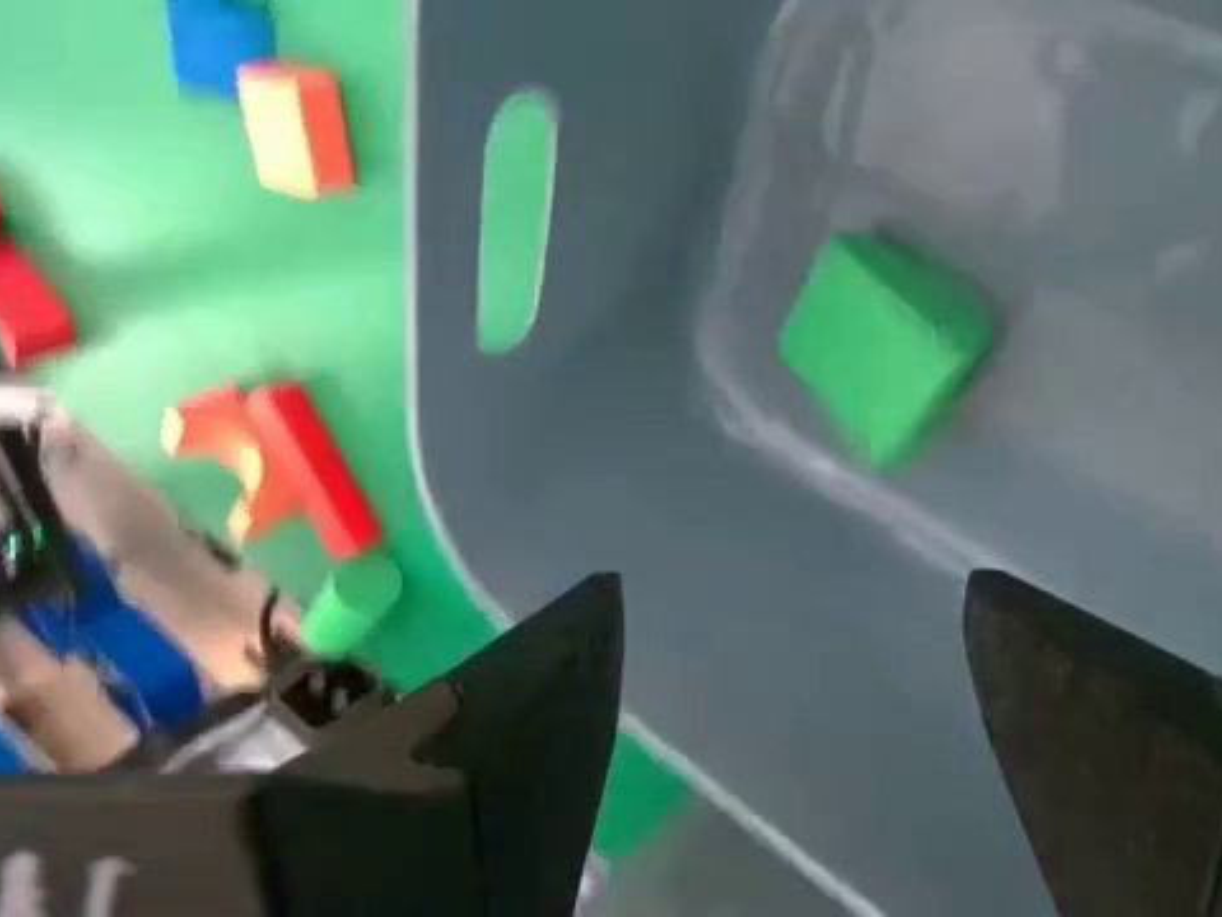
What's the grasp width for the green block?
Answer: 3.5 centimeters
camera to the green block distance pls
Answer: 14.8 centimeters or so.
